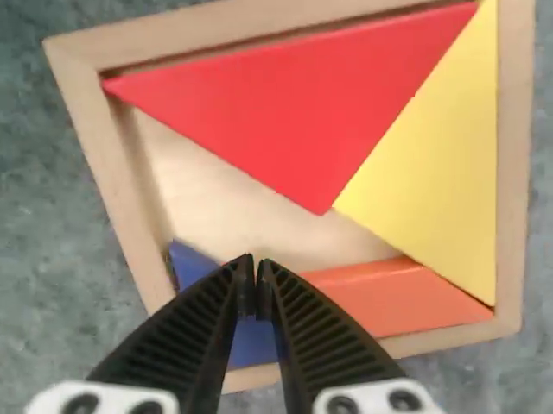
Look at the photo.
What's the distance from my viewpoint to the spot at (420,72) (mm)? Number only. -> 103
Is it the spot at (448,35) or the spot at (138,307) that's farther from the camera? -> spot at (138,307)
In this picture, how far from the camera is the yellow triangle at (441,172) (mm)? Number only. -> 114
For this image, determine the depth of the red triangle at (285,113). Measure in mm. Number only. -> 105
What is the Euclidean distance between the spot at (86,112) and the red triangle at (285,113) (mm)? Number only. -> 53
